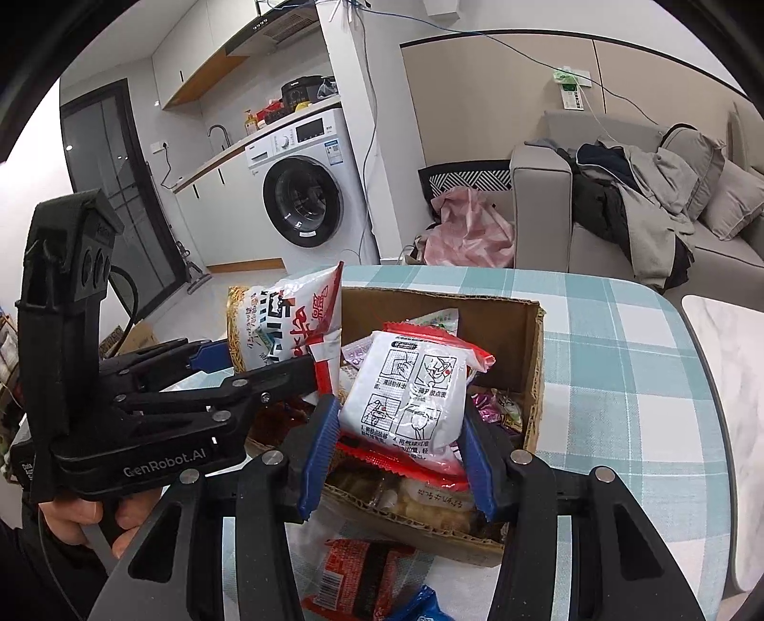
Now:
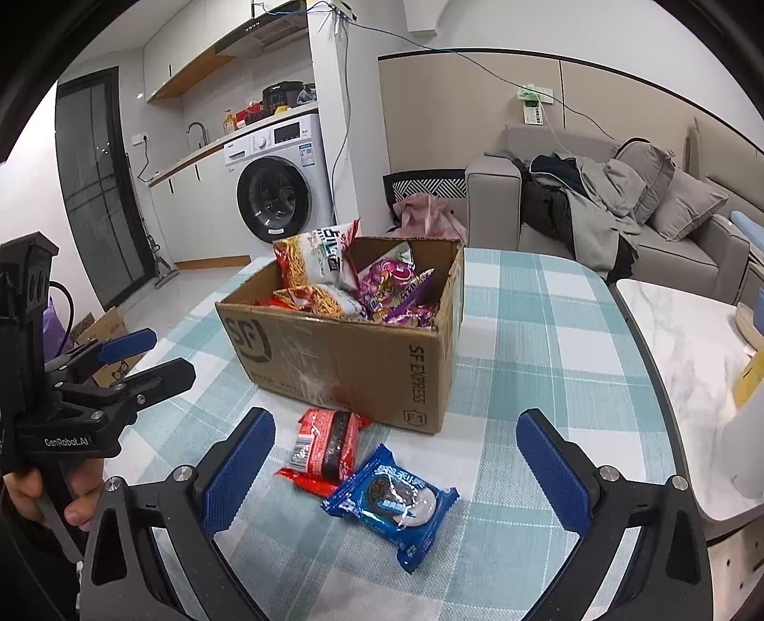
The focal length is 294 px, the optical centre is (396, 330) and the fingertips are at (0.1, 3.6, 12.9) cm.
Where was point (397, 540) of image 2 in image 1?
out of view
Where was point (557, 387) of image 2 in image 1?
[634, 489]
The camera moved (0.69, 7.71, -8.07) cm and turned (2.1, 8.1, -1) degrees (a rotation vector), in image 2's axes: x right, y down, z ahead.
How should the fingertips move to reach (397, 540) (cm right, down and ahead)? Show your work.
Match in image 1: out of view, so can't triangulate
Depth ≈ 13.9 cm
Right of the camera ≈ 0.1 cm
Down from the camera ≈ 12.2 cm
From the fingertips = (right, down, depth) − fingertips = (0.1, 12.2, 13.9) − (0.1, 3.6, 12.9) = (0.0, 8.6, 1.0) cm
Between the fingers? no
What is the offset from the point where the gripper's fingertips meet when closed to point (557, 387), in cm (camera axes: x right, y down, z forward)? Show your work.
Match in image 1: (634, 489)
Lens distortion: too large to triangulate
Depth ≈ 24.3 cm
Right of the camera ≈ 15.1 cm
Down from the camera ≈ 5.3 cm
From the fingertips = (right, down, depth) − fingertips = (15.1, 5.3, 24.3) − (0.1, 3.6, 12.9) = (15.0, 1.7, 11.4) cm
Between the fingers? no
